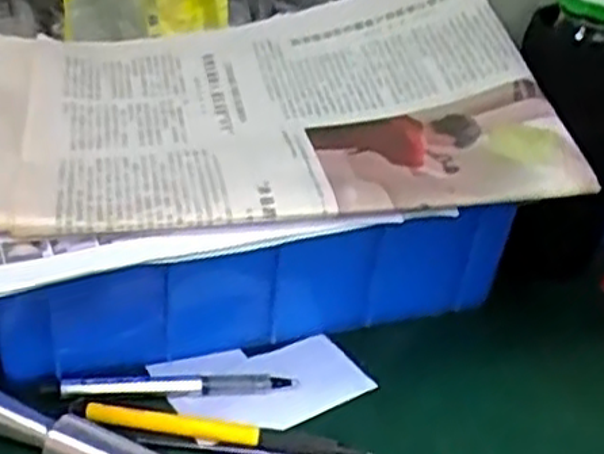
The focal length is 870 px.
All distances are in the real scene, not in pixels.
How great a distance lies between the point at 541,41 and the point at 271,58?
0.142m

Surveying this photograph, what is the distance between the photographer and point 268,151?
409 millimetres

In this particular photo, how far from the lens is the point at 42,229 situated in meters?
0.356

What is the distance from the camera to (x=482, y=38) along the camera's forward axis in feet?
1.488

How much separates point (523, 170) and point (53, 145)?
214 millimetres

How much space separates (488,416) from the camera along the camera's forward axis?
1.389 ft

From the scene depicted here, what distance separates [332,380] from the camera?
43.3 centimetres

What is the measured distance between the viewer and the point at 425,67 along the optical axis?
1.490 feet

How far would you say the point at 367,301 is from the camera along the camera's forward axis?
1.472 ft

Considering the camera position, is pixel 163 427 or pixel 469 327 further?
pixel 469 327

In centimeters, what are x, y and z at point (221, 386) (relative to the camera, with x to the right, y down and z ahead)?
(-3.9, 7.8, 41.7)

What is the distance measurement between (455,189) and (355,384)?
11.3cm

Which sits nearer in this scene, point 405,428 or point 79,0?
point 405,428

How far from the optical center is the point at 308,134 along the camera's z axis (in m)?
0.421

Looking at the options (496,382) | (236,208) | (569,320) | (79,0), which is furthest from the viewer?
(79,0)

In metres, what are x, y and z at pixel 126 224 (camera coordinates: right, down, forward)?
(-0.073, -0.001, 0.359)

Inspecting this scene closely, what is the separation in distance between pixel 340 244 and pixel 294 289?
0.037m

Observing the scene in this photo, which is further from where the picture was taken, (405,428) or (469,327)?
(469,327)

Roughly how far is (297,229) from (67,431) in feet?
0.436

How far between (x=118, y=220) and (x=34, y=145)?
0.068 m

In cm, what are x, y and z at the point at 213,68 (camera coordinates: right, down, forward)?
(-4.8, -8.5, 46.7)

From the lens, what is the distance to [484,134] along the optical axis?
41.8 cm

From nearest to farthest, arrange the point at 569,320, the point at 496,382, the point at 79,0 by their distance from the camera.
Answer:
1. the point at 496,382
2. the point at 569,320
3. the point at 79,0
